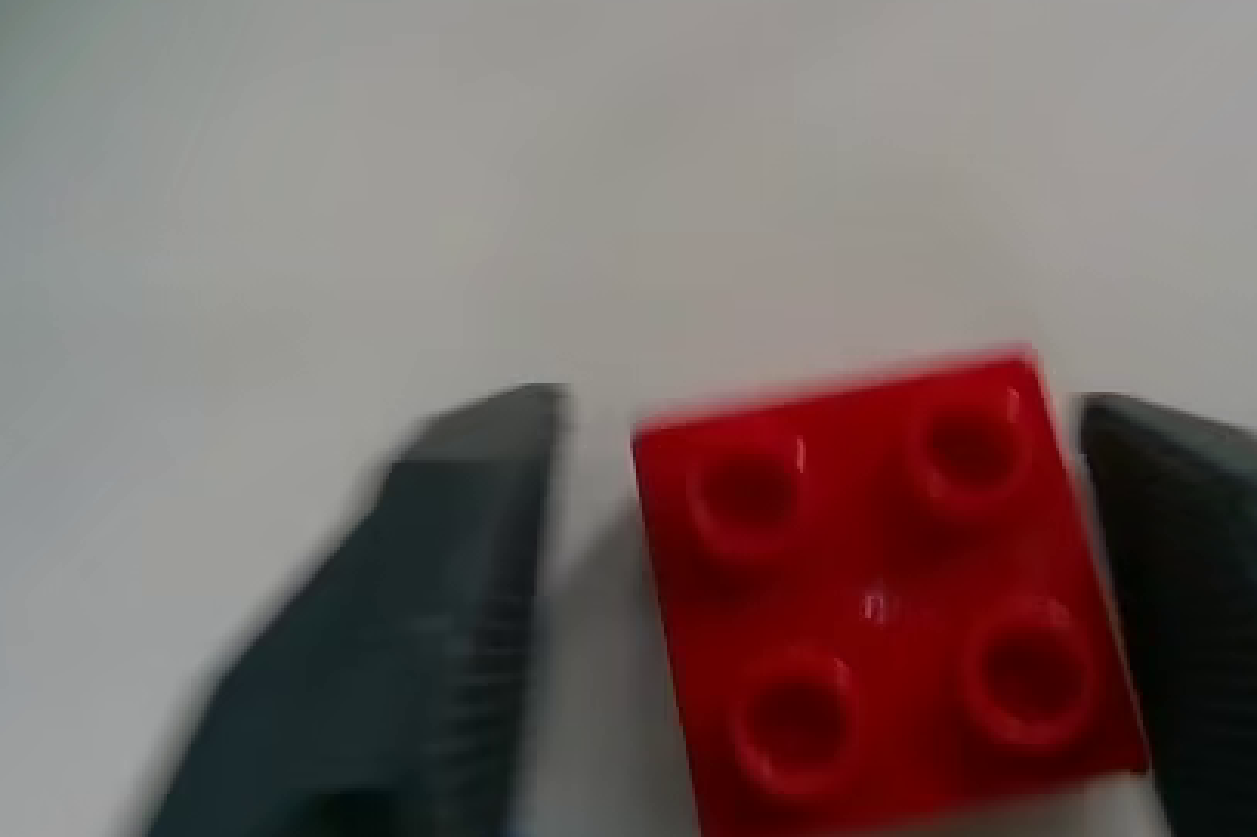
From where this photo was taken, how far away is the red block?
9.3 centimeters
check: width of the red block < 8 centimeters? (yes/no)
yes
